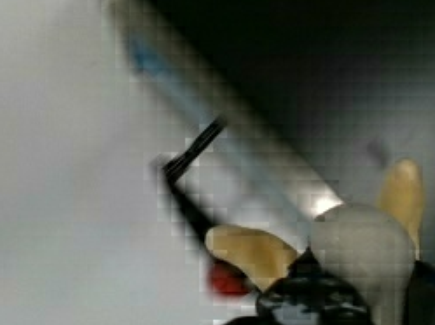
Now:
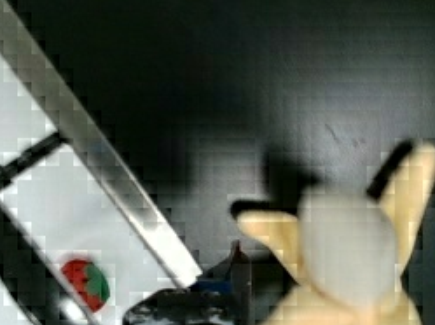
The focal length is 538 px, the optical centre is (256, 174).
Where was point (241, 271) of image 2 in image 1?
on the gripper
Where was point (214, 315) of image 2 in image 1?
on the gripper
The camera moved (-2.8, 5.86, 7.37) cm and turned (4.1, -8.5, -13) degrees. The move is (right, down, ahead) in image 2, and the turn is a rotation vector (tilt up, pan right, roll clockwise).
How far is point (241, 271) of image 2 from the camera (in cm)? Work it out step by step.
Match in image 1: it moves with the camera, so can't triangulate
Depth by eye ≈ 14.5 cm
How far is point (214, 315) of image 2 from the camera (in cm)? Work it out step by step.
Match in image 1: it moves with the camera, so can't triangulate
Depth by eye ≈ 11.6 cm
